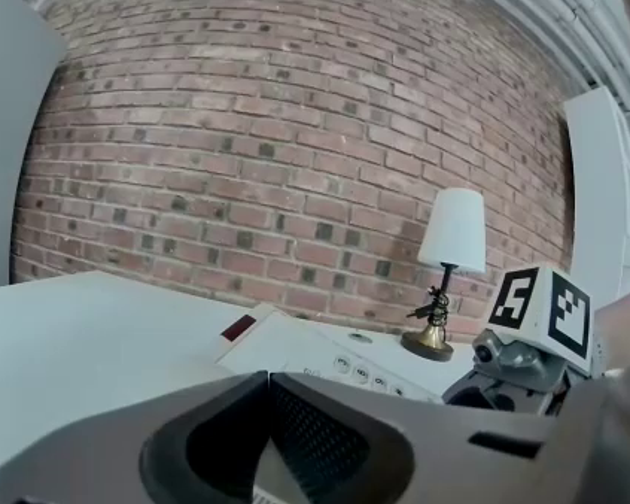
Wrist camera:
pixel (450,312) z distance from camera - 66.5 centimeters.
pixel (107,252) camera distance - 45.1 centimeters.
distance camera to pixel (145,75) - 44.8 centimeters.
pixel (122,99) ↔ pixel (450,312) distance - 117.8 centimeters.
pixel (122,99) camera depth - 43.7 centimeters.
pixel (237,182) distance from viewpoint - 52.3 centimeters.
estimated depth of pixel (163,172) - 48.0 centimeters.
